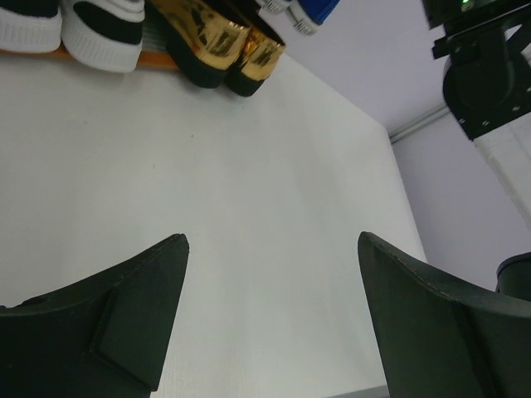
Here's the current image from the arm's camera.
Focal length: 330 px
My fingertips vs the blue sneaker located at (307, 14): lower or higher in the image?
lower
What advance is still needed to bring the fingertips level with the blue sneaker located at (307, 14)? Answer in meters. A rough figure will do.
0.39 m
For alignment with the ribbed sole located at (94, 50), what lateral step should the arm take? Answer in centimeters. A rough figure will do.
18 cm left
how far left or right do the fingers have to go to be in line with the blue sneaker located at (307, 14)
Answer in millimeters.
46 mm right
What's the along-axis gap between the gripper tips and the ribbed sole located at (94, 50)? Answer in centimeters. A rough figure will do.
25 cm
